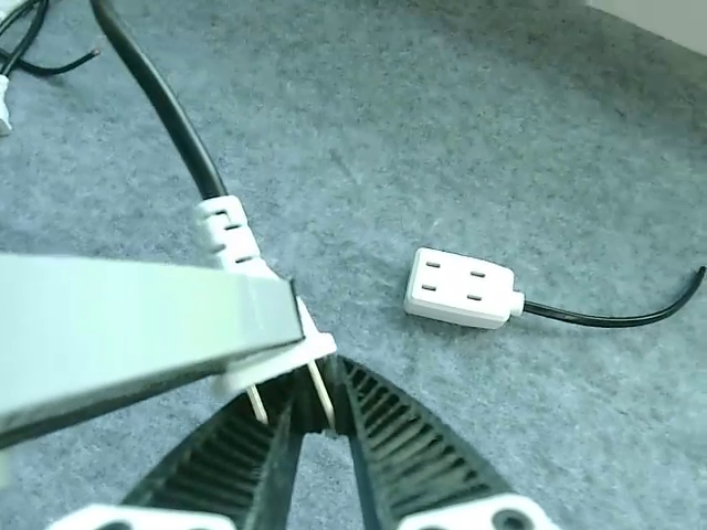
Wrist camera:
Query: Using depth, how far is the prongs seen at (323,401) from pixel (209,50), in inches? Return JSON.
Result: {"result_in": 11.9}
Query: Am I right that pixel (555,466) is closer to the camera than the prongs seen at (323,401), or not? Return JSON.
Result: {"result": false}
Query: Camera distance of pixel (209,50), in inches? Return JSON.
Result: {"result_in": 13.2}
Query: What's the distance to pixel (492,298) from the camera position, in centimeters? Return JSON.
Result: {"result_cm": 24.1}
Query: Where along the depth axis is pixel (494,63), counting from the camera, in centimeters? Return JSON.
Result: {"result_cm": 36.0}
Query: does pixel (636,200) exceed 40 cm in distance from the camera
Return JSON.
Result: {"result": false}
